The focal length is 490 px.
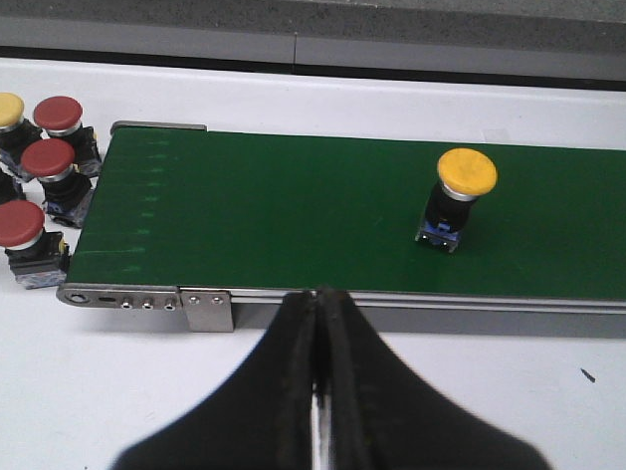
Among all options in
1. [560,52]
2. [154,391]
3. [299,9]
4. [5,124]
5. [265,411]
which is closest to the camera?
[265,411]

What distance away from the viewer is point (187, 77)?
54.7 cm

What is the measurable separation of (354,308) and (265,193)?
285mm

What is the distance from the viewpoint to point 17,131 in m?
0.415

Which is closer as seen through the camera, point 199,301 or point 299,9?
point 199,301

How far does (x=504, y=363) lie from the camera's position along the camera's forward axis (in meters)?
0.394

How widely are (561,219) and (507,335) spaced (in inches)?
4.07

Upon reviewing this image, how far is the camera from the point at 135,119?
0.506 meters

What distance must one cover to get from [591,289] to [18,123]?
1.543 feet

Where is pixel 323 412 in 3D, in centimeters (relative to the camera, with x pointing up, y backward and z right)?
(-4.0, -11.2, 0.2)

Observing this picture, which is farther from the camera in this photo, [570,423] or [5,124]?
[5,124]

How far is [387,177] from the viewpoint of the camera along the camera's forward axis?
0.401 metres

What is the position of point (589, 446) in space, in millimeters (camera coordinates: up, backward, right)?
(-153, -364, 201)

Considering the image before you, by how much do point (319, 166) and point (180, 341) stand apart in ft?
0.581

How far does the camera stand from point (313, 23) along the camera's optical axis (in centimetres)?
50.7

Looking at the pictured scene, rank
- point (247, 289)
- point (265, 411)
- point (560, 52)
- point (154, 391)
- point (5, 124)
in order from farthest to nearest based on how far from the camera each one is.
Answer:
point (560, 52) → point (5, 124) → point (154, 391) → point (247, 289) → point (265, 411)

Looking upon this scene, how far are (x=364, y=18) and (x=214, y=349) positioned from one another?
35.9 cm

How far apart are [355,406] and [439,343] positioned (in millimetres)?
350

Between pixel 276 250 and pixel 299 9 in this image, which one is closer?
pixel 276 250

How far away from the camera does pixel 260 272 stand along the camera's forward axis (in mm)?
344

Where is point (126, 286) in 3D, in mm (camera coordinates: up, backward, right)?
(-34, -330, -124)

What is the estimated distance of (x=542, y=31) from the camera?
0.514 metres

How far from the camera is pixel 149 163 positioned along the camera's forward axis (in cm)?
38.9
